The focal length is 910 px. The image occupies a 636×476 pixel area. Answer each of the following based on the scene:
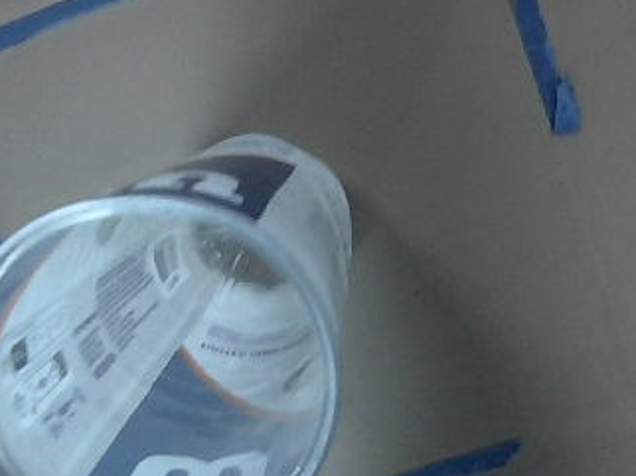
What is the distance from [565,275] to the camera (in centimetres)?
38.1

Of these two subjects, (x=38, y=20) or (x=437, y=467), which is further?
(x=437, y=467)

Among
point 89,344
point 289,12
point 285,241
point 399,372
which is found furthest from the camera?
point 399,372

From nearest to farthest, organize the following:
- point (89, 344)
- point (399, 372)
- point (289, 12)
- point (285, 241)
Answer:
point (285, 241), point (89, 344), point (289, 12), point (399, 372)

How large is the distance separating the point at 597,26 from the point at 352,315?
15.2cm

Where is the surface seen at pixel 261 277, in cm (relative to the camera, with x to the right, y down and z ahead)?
(-2.4, 1.7, 38.3)

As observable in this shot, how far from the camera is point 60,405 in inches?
8.85

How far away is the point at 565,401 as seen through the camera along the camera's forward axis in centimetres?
39.1

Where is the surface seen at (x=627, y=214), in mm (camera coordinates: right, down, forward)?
(124, -10, 376)

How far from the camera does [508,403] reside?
392mm

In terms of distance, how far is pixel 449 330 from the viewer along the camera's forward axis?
0.39 m

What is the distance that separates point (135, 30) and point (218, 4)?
0.119ft

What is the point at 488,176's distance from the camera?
37.6cm

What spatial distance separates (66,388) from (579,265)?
229 millimetres

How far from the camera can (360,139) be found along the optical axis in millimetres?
375

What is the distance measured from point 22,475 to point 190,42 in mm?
213

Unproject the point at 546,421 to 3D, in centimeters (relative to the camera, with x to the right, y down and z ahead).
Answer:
(9.5, 7.7, 39.3)

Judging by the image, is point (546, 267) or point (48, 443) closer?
point (48, 443)

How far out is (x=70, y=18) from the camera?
37.2 cm

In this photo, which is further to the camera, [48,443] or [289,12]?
[289,12]

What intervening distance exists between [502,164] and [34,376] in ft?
0.72

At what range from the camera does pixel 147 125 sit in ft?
1.24
